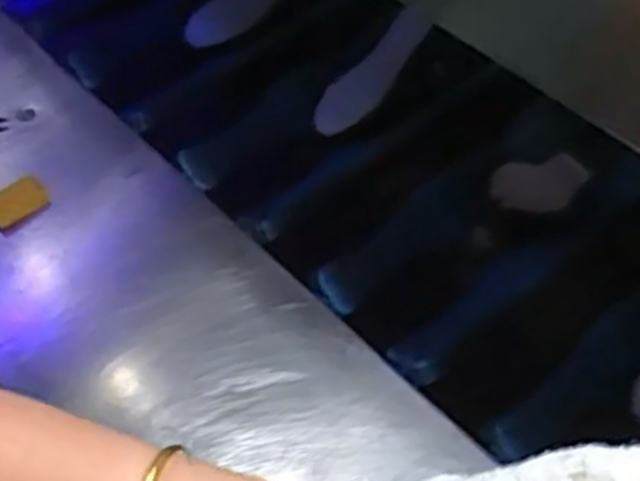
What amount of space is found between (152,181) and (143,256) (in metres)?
0.086

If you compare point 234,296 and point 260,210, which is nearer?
point 234,296

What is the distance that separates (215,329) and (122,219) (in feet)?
0.477

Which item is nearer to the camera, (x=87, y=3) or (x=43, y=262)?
(x=43, y=262)

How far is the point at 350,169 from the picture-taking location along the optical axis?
0.892m

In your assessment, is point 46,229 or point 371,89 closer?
point 46,229

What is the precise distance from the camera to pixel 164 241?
2.562ft

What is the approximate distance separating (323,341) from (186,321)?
111mm

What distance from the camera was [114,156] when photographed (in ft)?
2.765

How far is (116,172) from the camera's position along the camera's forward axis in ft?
2.724

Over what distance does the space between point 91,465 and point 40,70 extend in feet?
2.175

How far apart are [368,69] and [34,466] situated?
689 millimetres

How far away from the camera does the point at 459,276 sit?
2.709 ft

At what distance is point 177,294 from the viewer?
0.747 metres

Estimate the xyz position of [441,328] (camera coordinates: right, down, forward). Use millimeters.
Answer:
(104, 76, 817)

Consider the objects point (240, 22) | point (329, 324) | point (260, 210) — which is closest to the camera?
point (329, 324)

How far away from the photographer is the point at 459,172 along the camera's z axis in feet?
2.866

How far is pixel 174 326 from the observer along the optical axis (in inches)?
28.68

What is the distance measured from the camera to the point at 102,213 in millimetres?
800

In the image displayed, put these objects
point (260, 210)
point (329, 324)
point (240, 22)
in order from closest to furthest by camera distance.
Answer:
point (329, 324) → point (260, 210) → point (240, 22)

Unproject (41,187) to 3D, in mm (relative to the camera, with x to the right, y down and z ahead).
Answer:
(-249, -47, 798)

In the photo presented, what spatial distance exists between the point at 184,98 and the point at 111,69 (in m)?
0.093

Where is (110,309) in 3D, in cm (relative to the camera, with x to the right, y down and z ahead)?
(-17.2, 5.7, 73.6)
